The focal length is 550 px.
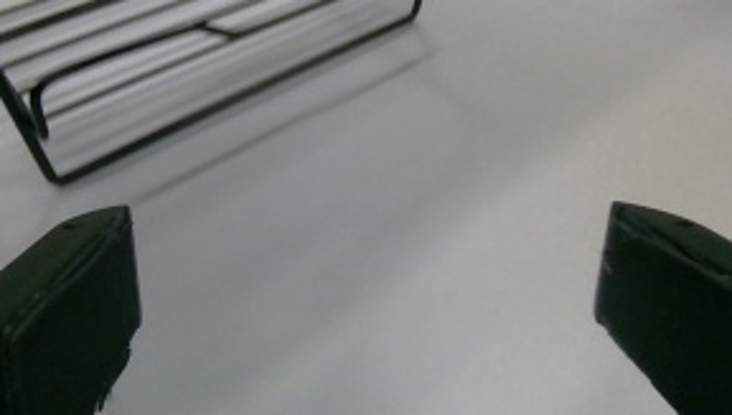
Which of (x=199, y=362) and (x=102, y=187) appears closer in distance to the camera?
(x=199, y=362)

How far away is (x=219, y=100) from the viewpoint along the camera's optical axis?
0.793 feet

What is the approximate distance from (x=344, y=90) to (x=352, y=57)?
26 millimetres

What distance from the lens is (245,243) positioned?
0.651 ft

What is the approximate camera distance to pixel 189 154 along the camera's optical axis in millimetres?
222

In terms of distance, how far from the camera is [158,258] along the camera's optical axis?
190mm

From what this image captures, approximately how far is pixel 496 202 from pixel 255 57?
0.440 feet

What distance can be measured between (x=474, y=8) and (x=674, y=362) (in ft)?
0.875

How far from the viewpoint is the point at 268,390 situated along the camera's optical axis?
0.545 feet

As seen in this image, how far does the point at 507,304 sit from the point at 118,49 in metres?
0.192

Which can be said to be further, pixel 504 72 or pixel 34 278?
pixel 504 72

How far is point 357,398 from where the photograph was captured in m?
0.168

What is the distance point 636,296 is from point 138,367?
0.460ft

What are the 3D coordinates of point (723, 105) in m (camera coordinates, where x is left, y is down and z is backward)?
(-0.169, -0.049, -0.279)

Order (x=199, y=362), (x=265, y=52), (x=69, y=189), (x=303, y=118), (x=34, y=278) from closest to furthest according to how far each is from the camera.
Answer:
(x=34, y=278)
(x=199, y=362)
(x=69, y=189)
(x=303, y=118)
(x=265, y=52)

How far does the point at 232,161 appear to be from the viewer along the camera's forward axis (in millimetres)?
222

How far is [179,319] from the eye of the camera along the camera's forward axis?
6.95 inches

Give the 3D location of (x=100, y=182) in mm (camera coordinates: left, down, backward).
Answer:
(105, -10, -208)

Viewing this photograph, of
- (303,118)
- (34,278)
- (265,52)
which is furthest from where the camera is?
(265,52)

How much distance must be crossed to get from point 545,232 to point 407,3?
0.527 ft

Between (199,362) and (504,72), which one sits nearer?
(199,362)

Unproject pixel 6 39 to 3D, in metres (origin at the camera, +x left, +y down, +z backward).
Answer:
(0.177, -0.083, -0.252)

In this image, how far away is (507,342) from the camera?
187 millimetres
